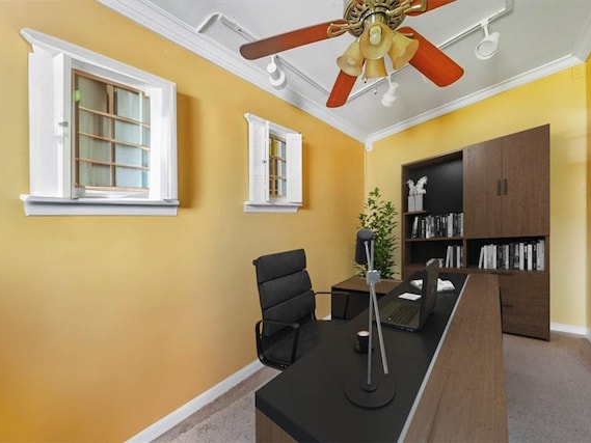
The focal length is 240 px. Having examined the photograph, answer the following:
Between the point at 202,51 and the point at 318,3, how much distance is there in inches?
35.6

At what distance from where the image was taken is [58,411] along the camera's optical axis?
4.24 ft

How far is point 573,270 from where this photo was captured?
7.76 feet

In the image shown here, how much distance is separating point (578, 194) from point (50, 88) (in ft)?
14.0

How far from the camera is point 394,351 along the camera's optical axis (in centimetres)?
91

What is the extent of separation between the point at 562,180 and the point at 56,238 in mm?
4221

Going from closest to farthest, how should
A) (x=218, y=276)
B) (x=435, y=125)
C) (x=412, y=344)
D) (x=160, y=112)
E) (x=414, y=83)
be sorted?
(x=412, y=344) < (x=160, y=112) < (x=218, y=276) < (x=414, y=83) < (x=435, y=125)

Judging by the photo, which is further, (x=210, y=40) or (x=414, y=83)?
(x=414, y=83)

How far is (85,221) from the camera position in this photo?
1.38 metres

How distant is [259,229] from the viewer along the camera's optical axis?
2314 mm

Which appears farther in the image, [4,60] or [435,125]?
[435,125]

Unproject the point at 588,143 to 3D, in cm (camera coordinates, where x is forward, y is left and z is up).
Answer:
(225, -291, 77)

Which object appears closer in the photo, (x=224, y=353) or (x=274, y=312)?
(x=274, y=312)

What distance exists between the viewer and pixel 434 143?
333 cm

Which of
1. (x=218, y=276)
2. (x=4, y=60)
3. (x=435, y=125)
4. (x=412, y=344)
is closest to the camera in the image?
(x=412, y=344)

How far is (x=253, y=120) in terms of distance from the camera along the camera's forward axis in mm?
2202

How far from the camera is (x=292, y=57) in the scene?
216 cm

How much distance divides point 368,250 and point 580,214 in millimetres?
3127

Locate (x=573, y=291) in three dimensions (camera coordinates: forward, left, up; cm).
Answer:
(237, -291, -73)

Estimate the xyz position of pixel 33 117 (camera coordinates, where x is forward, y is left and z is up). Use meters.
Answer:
(1.23, 1.23, 0.49)

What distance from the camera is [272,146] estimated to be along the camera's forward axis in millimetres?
2558

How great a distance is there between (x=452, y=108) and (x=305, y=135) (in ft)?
6.68

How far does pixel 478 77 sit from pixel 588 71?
3.08 ft
